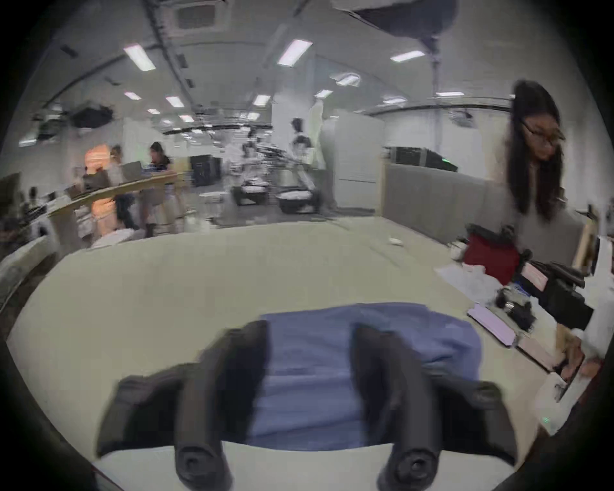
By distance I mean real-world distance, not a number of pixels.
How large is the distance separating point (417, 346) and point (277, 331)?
0.821ft

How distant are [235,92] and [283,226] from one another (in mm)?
8724

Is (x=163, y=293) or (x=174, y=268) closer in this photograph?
(x=163, y=293)

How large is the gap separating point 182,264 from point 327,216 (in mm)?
2583

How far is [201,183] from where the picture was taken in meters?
6.437

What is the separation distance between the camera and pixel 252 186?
10.950ft

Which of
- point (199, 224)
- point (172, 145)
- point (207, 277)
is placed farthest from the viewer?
point (172, 145)

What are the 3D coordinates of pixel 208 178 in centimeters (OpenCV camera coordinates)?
(-399.9, -274.2, 650.0)

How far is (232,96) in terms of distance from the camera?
5.814m

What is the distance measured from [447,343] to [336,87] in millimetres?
8941

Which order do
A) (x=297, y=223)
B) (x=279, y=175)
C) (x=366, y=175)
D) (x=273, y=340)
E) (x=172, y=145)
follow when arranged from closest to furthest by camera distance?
1. (x=273, y=340)
2. (x=297, y=223)
3. (x=366, y=175)
4. (x=279, y=175)
5. (x=172, y=145)

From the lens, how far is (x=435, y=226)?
0.763m

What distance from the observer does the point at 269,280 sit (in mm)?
454

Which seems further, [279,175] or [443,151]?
[443,151]

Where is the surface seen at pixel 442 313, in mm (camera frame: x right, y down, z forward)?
(313, 159, 332)

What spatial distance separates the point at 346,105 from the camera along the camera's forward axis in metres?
6.865

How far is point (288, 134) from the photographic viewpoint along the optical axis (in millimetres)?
4972

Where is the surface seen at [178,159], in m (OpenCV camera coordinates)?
(-5.066, -3.390, 5.588)

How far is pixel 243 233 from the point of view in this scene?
0.752m

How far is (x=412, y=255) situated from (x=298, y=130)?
2.683 m

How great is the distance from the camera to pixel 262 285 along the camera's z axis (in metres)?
0.433

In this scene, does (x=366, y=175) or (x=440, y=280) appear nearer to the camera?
(x=440, y=280)

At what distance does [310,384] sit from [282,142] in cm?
593.5
